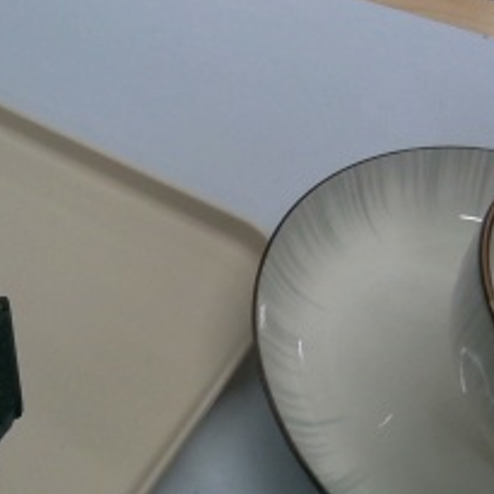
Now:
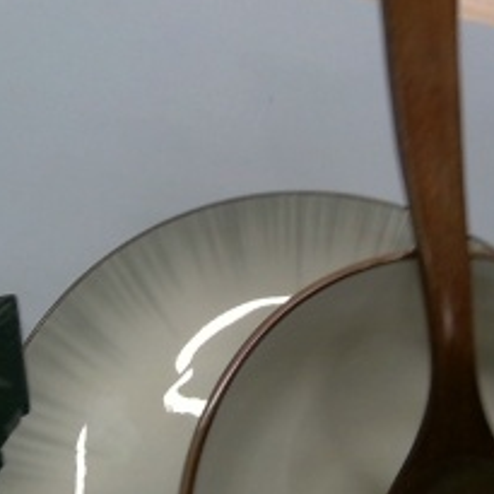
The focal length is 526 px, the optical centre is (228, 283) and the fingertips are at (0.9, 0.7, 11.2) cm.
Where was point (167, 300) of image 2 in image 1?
[378, 215]
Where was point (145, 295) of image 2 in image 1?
[363, 209]
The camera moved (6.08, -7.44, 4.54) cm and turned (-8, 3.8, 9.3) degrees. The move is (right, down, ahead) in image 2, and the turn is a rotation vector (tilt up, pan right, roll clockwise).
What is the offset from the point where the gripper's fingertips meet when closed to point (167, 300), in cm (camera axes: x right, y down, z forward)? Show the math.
In image 1: (378, 215)
Lens distortion: small
Without the rotation = (378, 215) rotated by (8, -3.8, -9.3) degrees = (326, 119)
Shift in y = 119 − 300 = -181 px
Pixels from centre = 119 − 283 = -164 px
Depth = (focal length × move down − pixels from centre × move ahead) / shift = (526 × (-7.44) − (-164) × 4.54) / (-181) = (-3913.44 − (-744.56)) / (-181) = -3168.88 / (-181) = 17.5 cm
Right of the camera = (x − centre x) × depth / focal length = (167 − 228) × 17.5 / 526 = -2.0 cm
Down from the camera = (y − centre y) × depth / focal length = (300 − 283) × 17.5 / 526 = 0.6 cm
Offset = (right, down, depth) − fingertips = (-2.0, 0.6, 17.5) − (0.9, 0.7, 11.2) = (-2.9, -0.1, 6.3) cm
Would the fingertips close on that exact spot? no
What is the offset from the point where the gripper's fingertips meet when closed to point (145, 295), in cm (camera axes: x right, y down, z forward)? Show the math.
In image 1: (363, 209)
Lens distortion: small
Without the rotation = (363, 209) rotated by (8, -3.8, -9.3) degrees = (310, 115)
Shift in y = 115 − 295 = -180 px
Pixels from centre = 115 − 283 = -168 px
Depth = (focal length × move down − pixels from centre × move ahead) / shift = (526 × (-7.44) − (-168) × 4.54) / (-180) = (-3913.44 − (-762.72)) / (-180) = -3150.72 / (-180) = 17.5 cm
Right of the camera = (x − centre x) × depth / focal length = (145 − 228) × 17.5 / 526 = -2.8 cm
Down from the camera = (y − centre y) × depth / focal length = (295 − 283) × 17.5 / 526 = 0.4 cm
Offset = (right, down, depth) − fingertips = (-2.8, 0.4, 17.5) − (0.9, 0.7, 11.2) = (-3.7, -0.3, 6.3) cm
Would the fingertips close on that exact spot? no
